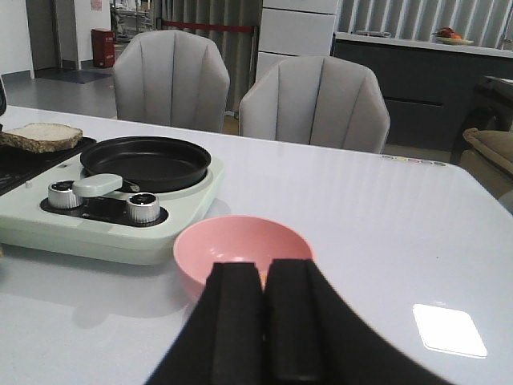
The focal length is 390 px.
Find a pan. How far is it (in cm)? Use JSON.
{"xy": [152, 164], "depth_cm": 55.6}
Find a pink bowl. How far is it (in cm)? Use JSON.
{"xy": [228, 238], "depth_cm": 42.0}
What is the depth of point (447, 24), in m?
3.407
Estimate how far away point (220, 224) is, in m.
0.419
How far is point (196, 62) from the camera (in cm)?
172.5
